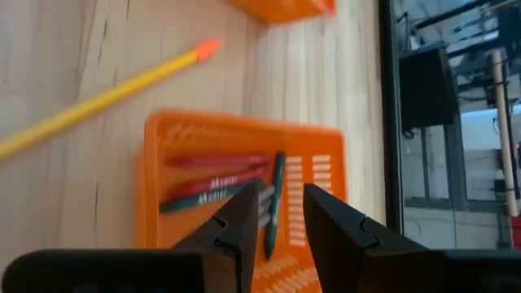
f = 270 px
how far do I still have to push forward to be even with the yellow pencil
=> 1.8 cm
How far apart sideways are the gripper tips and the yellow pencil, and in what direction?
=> 11.5 cm left
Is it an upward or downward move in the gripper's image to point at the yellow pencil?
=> Up
